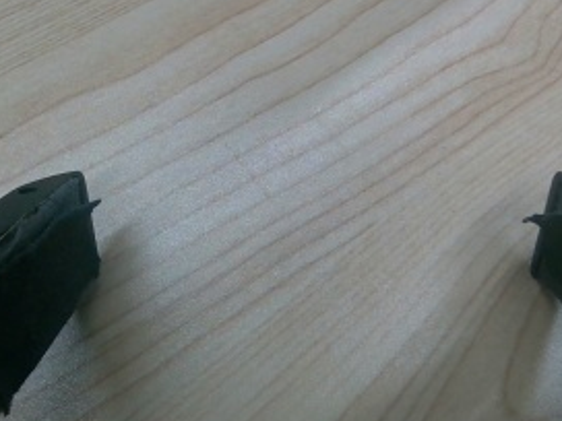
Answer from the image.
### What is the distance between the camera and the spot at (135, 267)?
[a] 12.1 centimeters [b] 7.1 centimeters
a

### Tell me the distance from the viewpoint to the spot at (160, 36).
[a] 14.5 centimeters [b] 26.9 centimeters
a

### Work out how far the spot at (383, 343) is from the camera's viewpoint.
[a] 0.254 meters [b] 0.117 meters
b

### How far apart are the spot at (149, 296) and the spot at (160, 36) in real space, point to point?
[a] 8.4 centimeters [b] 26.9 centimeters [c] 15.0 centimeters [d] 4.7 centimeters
a

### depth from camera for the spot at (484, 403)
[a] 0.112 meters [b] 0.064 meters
a

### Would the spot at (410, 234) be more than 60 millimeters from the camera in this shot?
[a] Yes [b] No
a

